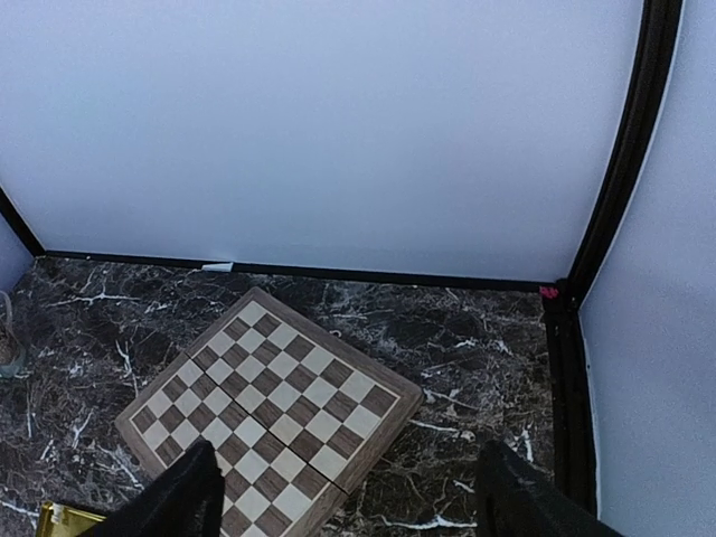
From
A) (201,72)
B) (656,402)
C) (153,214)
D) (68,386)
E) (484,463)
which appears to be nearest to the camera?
(484,463)

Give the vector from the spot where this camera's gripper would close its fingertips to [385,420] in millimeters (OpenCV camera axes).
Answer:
(40, 111, 299)

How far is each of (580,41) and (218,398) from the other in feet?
1.862

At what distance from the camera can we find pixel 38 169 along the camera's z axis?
57.8 centimetres

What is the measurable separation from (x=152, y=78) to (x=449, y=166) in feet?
1.301

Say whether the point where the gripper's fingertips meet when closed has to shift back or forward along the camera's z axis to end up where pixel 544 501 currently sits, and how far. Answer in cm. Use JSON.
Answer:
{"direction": "back", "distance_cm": 3.3}

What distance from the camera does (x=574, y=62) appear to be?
308 millimetres

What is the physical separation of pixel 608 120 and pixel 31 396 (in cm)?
93.1

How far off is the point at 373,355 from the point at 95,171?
55.3 cm

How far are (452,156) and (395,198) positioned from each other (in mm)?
97

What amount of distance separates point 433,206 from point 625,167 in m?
0.254

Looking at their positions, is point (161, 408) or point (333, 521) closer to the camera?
point (333, 521)

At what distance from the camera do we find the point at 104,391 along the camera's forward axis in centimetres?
48.0

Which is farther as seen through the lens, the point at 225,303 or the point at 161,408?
the point at 225,303

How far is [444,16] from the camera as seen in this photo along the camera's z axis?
0.311 m

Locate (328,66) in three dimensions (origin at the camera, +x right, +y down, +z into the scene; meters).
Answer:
(-0.021, -0.220, 0.376)

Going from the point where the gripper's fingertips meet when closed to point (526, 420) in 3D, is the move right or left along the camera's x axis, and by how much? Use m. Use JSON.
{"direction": "right", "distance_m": 0.206}

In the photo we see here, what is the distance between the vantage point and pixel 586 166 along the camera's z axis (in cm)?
39.1

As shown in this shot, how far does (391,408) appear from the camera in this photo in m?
0.401

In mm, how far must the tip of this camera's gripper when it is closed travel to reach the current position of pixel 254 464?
337

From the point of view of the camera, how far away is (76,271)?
2.243 ft

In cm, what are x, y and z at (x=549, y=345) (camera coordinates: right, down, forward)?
(26.6, 9.9, 45.2)

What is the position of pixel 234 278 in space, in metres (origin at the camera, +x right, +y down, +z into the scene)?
(-0.184, 0.014, 0.605)

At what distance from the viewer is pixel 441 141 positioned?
0.418m

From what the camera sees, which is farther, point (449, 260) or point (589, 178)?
point (449, 260)

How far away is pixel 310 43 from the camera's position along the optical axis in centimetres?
35.9

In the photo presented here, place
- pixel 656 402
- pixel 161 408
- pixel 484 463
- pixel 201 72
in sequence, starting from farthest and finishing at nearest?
pixel 161 408, pixel 201 72, pixel 656 402, pixel 484 463
